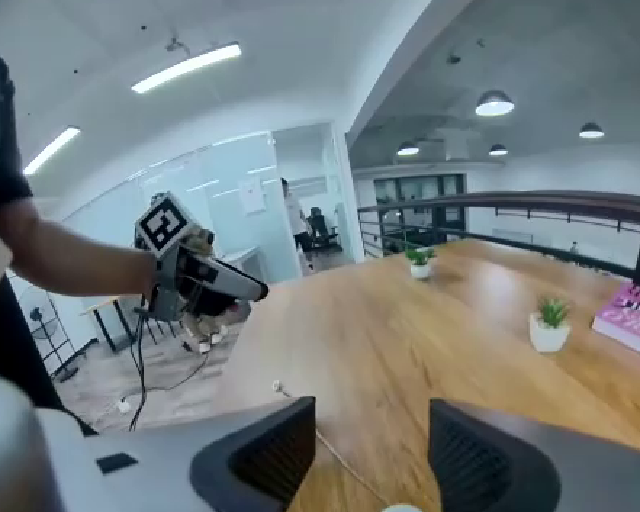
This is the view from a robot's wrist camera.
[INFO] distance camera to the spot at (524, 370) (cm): 19.5
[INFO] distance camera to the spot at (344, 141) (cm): 325.0
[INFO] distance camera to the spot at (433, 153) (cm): 510.4
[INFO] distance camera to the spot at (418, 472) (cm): 13.9
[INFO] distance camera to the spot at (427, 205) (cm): 152.3
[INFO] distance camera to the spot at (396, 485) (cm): 13.4
